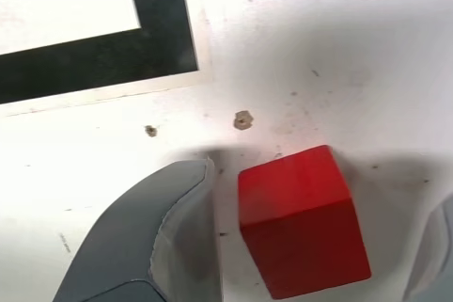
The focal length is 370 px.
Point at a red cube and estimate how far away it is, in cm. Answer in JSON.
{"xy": [299, 224], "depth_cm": 12.2}
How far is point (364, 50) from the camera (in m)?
0.132
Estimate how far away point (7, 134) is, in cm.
15.8
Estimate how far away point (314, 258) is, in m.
0.128
